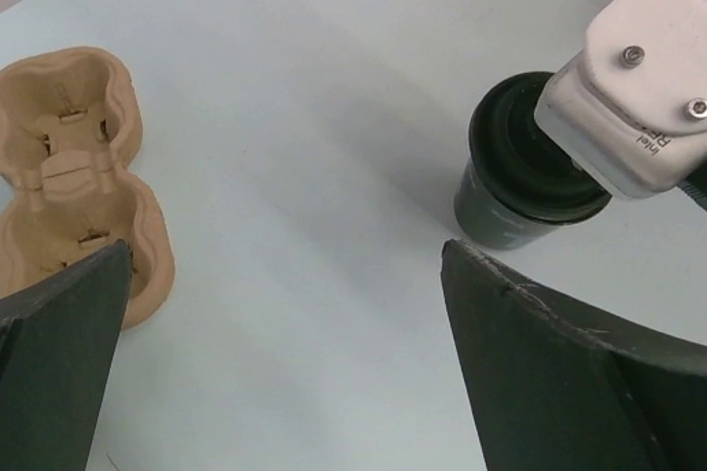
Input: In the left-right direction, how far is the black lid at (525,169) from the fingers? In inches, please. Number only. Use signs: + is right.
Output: 5.3
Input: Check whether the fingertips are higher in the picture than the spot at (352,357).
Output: yes
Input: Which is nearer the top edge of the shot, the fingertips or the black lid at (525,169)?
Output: the black lid at (525,169)
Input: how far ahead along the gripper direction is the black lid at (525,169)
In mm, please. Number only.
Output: 121
